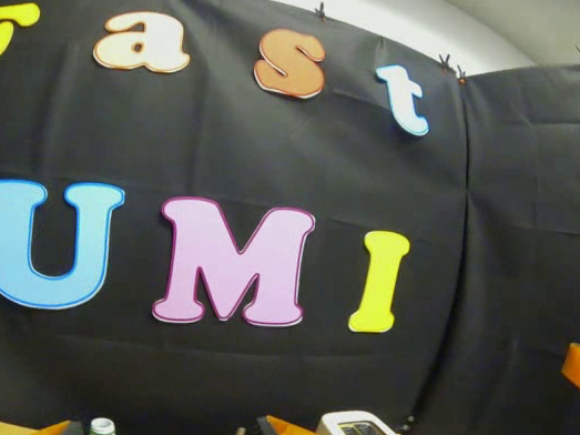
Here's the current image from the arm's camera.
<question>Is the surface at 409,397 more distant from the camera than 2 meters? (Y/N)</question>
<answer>N</answer>
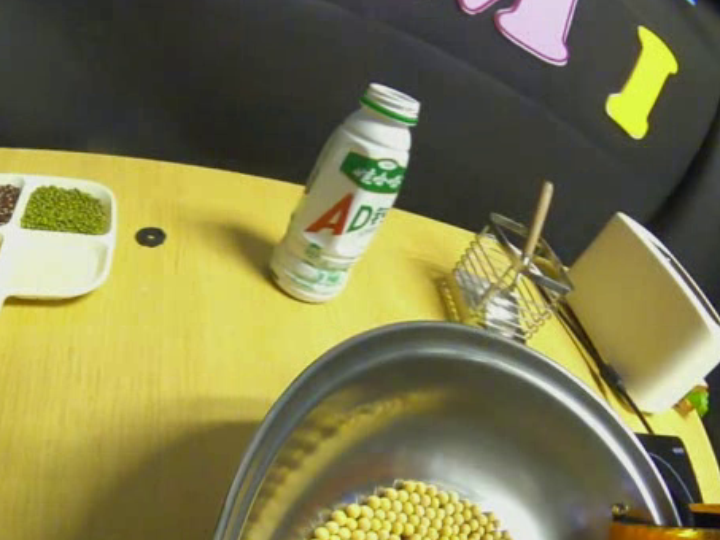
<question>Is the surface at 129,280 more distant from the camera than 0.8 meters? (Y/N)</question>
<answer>N</answer>
